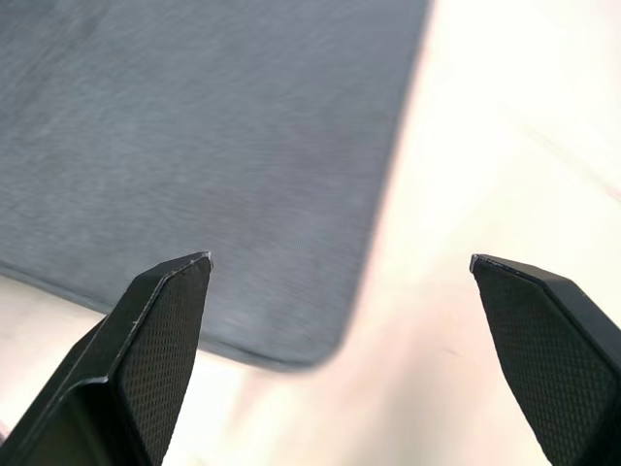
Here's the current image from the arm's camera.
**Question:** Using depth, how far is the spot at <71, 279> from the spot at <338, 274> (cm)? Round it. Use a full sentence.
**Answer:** As the crow flies, the spot at <71, 279> to the spot at <338, 274> is 13 centimeters.

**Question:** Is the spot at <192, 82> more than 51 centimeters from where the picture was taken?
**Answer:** no

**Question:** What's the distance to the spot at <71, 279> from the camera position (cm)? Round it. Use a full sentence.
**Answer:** The estimated depth of the spot at <71, 279> from the camera is 18 centimeters.

